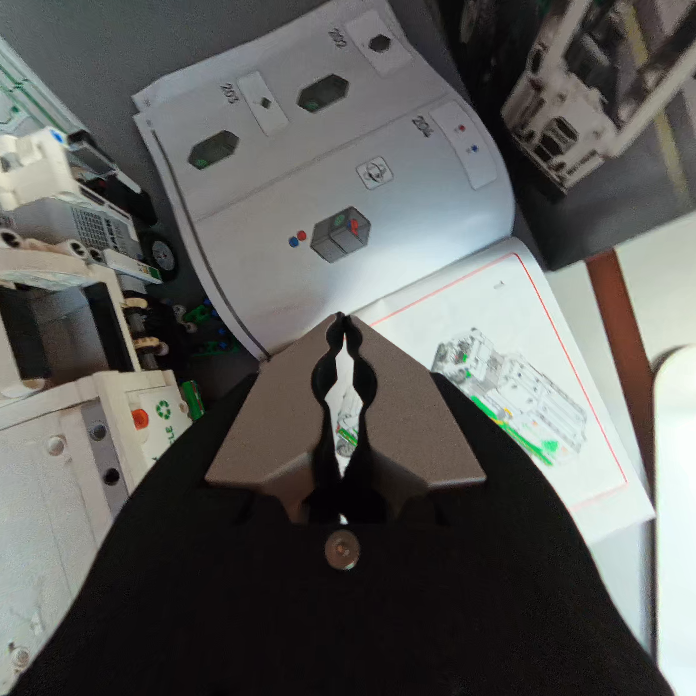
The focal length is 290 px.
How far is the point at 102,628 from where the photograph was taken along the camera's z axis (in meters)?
0.04

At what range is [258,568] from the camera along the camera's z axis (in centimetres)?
4.7

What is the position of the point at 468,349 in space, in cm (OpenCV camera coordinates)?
(7.4, 0.1, 17.8)

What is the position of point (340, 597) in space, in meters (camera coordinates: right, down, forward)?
(-0.001, 0.038, 0.044)

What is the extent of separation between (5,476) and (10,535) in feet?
0.07

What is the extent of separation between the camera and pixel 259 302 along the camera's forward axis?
0.542 feet

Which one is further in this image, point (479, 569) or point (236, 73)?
point (236, 73)

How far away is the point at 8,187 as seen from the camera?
121 millimetres

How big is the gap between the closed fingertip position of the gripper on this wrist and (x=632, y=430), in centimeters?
19.3

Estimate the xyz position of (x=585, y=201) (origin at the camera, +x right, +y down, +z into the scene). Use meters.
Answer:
(0.118, -0.073, 0.145)

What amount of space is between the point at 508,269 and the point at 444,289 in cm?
3.9

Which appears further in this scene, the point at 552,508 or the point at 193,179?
the point at 193,179

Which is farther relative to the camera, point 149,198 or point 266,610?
point 149,198

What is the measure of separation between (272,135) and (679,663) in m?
0.41

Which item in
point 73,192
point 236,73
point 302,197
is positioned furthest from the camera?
point 236,73

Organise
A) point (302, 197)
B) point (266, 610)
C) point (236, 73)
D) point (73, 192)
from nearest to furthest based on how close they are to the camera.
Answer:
point (266, 610) < point (73, 192) < point (302, 197) < point (236, 73)

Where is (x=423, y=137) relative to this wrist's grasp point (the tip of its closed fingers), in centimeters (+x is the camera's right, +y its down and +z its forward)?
(4.5, -10.6, 1.6)

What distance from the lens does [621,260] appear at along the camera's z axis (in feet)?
0.61

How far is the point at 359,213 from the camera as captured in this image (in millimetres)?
165

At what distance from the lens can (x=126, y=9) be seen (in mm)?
200

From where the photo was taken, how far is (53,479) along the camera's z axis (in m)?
0.10

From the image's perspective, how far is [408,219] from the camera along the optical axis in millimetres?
169

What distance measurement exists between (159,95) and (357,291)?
18.3 centimetres

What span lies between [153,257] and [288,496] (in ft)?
0.55

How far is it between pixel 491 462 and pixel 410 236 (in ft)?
0.46

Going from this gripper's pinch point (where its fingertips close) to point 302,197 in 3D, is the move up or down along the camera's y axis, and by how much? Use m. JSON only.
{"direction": "up", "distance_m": 0.071}

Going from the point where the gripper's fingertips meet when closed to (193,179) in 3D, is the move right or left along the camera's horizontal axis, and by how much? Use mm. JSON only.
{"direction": "left", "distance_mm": 95}
